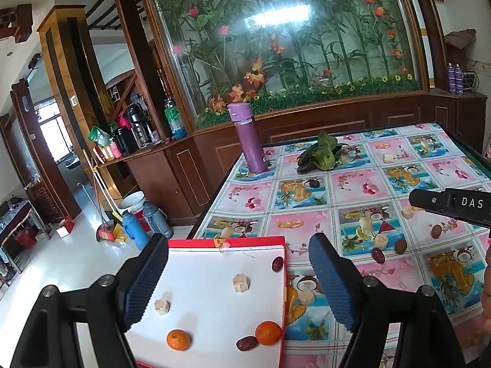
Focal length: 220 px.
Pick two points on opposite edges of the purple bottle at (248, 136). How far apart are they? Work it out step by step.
Actual span ≈ 22.4 cm
Endpoints: (237, 103), (260, 172)
Span in pixels = √((260 − 237)² + (172 − 103)²) = 73 px
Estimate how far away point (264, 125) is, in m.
1.444
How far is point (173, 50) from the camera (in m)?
1.375
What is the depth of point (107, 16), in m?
2.456
